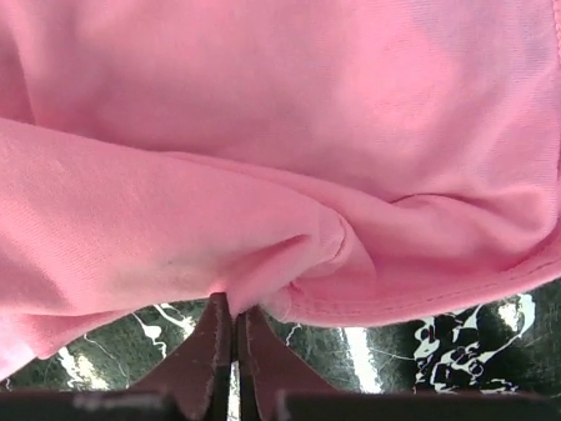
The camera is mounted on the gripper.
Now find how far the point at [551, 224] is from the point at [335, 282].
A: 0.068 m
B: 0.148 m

A

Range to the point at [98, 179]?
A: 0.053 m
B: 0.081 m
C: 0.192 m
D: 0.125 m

D

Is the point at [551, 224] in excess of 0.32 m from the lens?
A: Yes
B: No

B

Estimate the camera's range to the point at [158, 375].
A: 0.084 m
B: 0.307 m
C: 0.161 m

A

